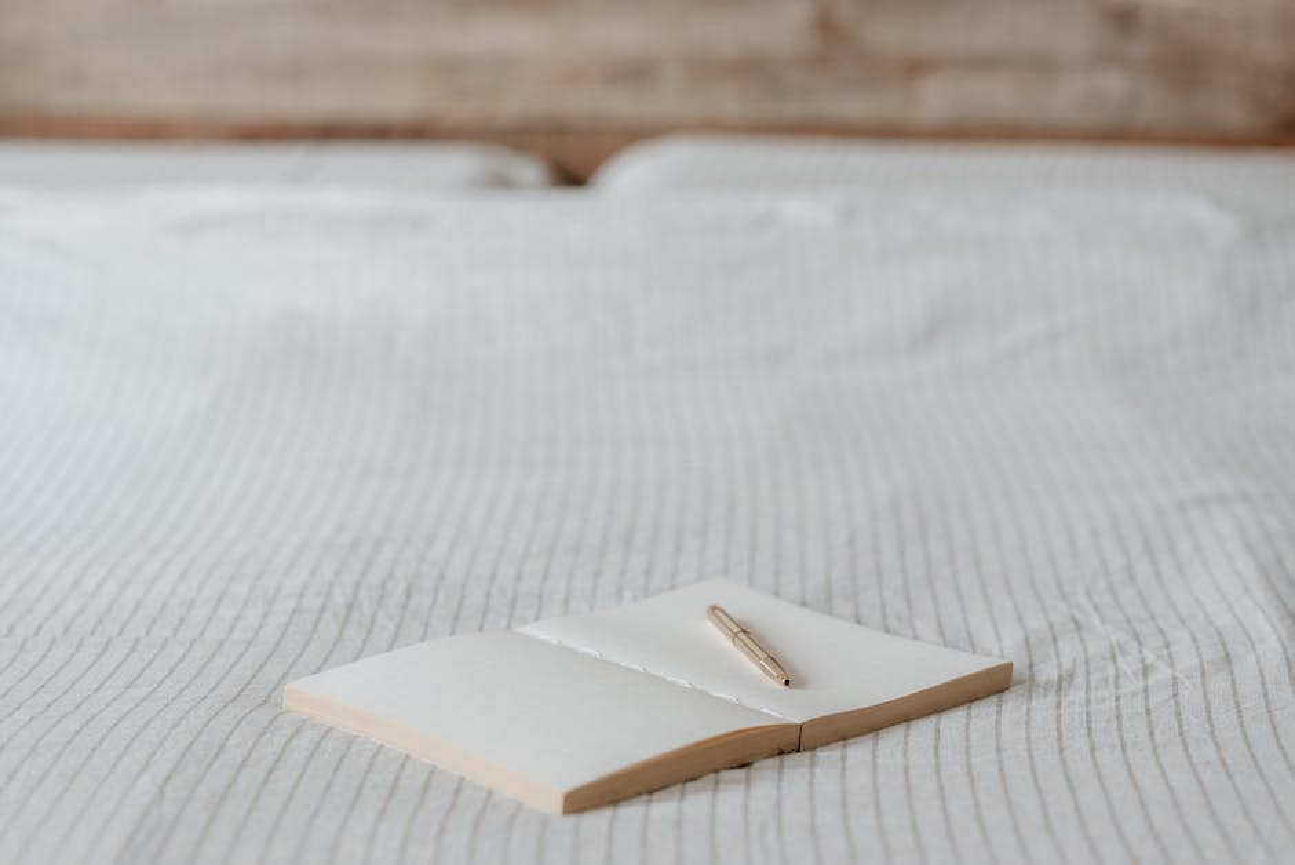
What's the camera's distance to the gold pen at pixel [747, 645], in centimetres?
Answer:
Approx. 119.0 centimetres
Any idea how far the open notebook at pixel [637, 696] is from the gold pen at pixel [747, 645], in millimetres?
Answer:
Approx. 89 millimetres
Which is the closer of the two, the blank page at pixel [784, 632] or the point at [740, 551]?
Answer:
The blank page at pixel [784, 632]
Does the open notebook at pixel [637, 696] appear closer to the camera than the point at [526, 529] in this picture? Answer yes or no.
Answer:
Yes
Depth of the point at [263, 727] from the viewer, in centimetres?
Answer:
Approx. 113.4 centimetres
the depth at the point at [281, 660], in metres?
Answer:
Approx. 1.233 metres
